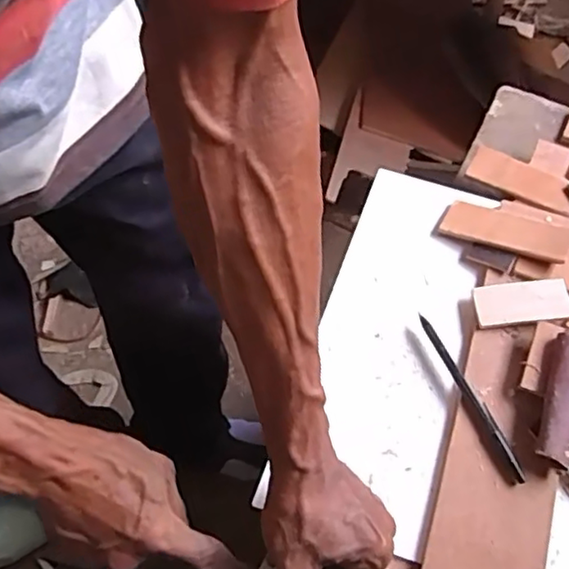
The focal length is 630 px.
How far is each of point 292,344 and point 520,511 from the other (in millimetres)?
224

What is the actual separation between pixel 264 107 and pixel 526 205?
0.361 m

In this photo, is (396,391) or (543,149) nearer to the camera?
(396,391)

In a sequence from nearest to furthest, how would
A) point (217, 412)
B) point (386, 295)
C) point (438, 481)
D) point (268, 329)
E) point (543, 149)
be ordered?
1. point (268, 329)
2. point (438, 481)
3. point (386, 295)
4. point (543, 149)
5. point (217, 412)

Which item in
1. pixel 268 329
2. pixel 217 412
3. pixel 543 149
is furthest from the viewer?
pixel 217 412

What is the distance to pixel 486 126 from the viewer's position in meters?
0.676

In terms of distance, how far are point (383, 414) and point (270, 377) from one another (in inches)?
6.19

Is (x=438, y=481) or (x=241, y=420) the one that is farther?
(x=241, y=420)

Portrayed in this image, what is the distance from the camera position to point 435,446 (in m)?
0.465

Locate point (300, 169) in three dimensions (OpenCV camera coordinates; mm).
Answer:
(9, -55, 319)

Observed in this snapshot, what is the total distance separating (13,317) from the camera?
642mm

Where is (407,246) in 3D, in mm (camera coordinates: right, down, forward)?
(111, -32, 567)

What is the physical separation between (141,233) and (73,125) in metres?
0.124

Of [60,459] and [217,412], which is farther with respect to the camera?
[217,412]

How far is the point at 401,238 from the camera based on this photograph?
0.571 meters

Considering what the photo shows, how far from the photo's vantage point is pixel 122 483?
1.225 feet

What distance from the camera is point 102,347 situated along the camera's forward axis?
1.183 meters

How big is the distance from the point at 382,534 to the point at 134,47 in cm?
39.7

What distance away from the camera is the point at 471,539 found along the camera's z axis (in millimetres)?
422

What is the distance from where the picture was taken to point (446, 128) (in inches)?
50.77

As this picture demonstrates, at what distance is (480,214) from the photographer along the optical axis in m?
0.570

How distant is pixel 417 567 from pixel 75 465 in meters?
0.239

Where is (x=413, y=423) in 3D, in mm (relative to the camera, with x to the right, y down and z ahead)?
(101, 109, 477)
